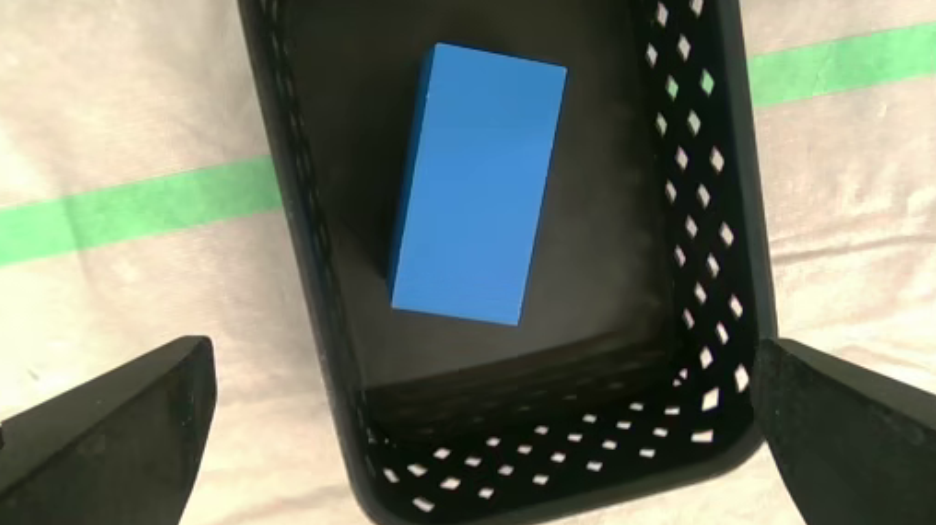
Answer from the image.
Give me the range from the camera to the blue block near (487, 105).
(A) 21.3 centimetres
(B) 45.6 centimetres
A
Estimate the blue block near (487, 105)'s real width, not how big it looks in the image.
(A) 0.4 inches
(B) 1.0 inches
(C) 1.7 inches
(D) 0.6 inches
C
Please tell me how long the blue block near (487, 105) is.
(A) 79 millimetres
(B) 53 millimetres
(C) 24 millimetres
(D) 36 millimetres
A
